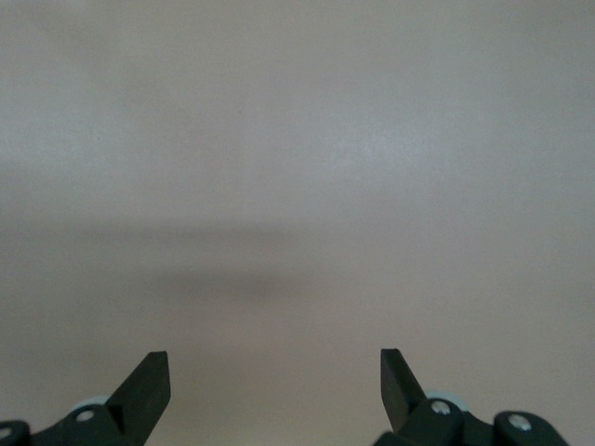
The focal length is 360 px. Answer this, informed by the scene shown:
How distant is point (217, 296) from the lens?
2.031 ft

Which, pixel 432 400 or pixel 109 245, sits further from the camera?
pixel 109 245

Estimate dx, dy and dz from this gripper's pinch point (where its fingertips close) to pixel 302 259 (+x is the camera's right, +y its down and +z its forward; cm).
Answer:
(1.5, -0.1, 44.0)

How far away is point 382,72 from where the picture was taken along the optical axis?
1.839ft

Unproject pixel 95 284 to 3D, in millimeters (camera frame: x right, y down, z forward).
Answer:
(-360, 106, 628)

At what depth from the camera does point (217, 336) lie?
0.627 m

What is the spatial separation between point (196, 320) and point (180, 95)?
38.0cm

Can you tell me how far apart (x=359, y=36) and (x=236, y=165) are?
0.280 meters

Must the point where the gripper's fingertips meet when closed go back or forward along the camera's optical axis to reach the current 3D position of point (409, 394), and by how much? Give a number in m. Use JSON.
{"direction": "back", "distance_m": 0.049}

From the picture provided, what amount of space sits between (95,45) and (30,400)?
0.645 meters

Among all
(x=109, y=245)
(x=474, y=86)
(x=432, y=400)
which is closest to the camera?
(x=432, y=400)

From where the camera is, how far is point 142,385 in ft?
0.412

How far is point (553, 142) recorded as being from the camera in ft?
1.836

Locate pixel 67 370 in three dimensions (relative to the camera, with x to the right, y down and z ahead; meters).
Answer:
(-0.424, 0.266, 0.650)

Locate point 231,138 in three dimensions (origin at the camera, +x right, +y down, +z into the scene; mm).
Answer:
(-112, -140, 587)

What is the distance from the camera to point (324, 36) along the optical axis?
55.9 centimetres

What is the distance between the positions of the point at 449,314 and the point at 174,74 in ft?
1.975

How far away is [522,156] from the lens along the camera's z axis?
0.565 meters

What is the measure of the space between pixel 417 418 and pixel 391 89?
544 mm

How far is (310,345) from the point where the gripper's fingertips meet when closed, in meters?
0.481

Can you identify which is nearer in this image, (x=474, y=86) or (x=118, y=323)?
(x=474, y=86)

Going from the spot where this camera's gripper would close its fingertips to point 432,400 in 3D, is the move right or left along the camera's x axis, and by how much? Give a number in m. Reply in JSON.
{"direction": "right", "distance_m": 0.051}

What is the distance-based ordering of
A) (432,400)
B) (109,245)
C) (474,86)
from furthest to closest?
1. (109,245)
2. (474,86)
3. (432,400)

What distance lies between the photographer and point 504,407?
615 millimetres

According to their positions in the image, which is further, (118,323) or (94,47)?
(118,323)

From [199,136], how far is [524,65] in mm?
522

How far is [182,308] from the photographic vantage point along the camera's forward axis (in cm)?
62.5
